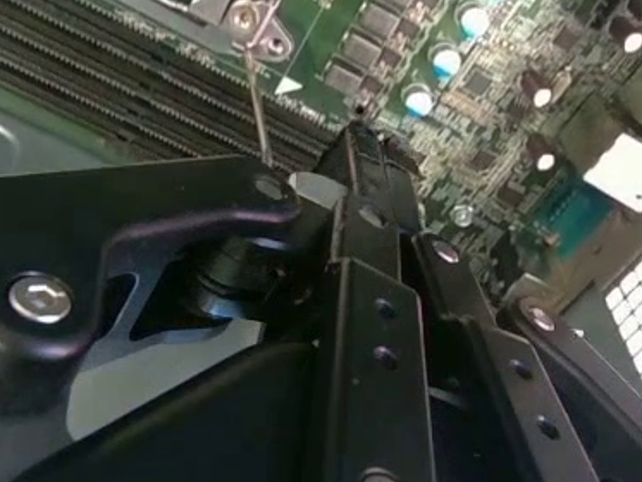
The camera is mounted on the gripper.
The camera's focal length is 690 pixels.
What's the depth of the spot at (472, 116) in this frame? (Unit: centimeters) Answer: 21.1 centimeters
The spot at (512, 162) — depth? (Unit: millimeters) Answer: 220 millimeters
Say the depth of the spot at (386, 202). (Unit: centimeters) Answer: 13.0 centimeters
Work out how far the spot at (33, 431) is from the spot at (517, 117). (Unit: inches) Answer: 7.0 inches
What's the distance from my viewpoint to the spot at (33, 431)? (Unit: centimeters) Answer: 6.8 centimeters
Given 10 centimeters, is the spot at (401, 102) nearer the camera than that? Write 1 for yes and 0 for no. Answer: 0
